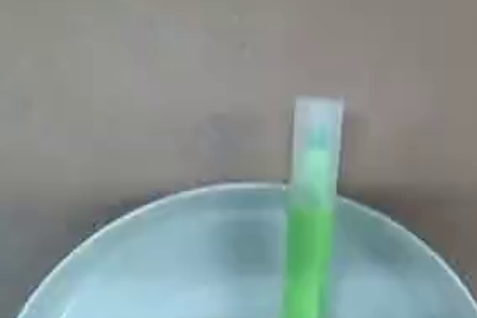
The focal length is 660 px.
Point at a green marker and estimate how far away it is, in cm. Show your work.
Pixel: (307, 279)
Edges: (282, 282), (328, 286)
Apparent span = √((328 - 282)² + (286 - 282)²) = 46 px
Real span ≈ 1.6 cm
Distance from the camera = focal length × real span / apparent span = 660 × 1.6 / 46 = 23.0 cm
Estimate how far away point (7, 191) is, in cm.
23.4
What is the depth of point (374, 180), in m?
0.244
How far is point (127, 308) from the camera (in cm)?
23.2
